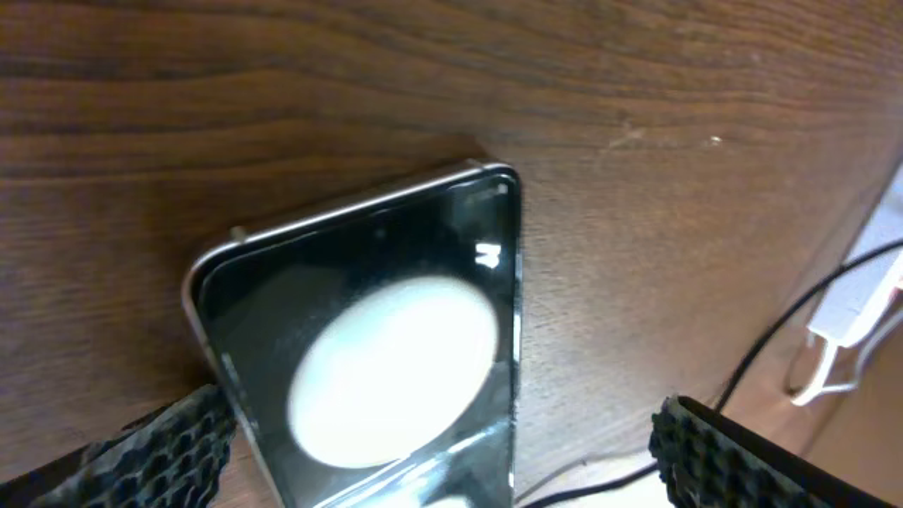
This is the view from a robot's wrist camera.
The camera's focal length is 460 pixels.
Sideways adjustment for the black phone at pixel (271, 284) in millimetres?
Left 32 millimetres.
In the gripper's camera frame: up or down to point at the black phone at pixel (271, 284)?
Up.
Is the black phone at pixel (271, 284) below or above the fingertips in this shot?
Above.
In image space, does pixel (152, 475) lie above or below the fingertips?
Below.
